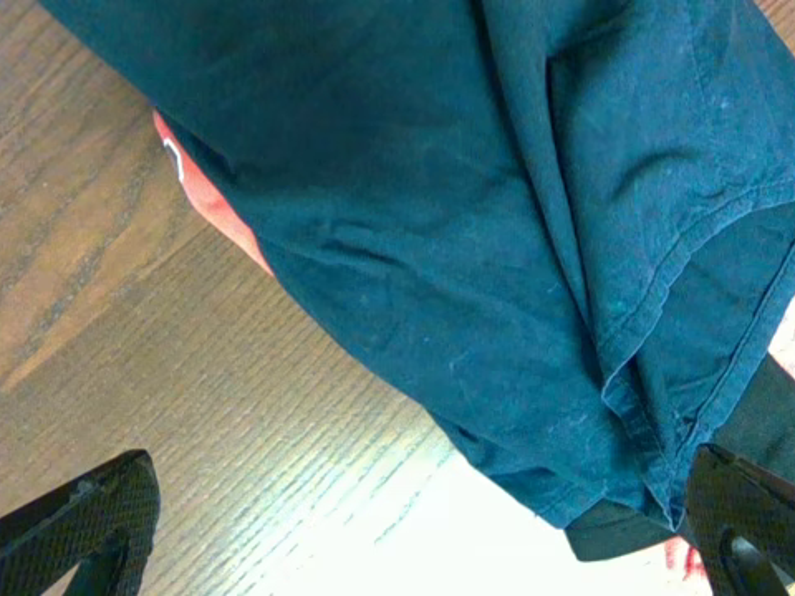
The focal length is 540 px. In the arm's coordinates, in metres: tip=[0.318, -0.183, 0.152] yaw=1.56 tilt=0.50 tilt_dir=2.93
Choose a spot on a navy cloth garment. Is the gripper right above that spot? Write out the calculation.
Navy cloth garment: at (539, 179)
Spot straight below the gripper: (381, 389)
Gap right in the image ≈ 0.060 m
Gap up in the image ≈ 0.089 m
Image right, in the arm's axes = (cos(yaw), sin(yaw)) = (cos(1.56), sin(1.56)) = (0.011, 1.000)
Image up, in the arm's axes = (-sin(yaw), cos(yaw)) = (-1.000, 0.011)
Move = gap right · image right + gap up · image up = 0.060 · (0.011, 1.000) + 0.089 · (-1.000, 0.011) = (-0.088, 0.061) m
Target = tip + move = (0.318, -0.183) + (-0.088, 0.061) = (0.230, -0.122) m
Distance to move = √((-0.088)² + 0.061²) = 0.107 m
Lined up (within 0.02 m)? 0.107 ≥ 0.02, so no
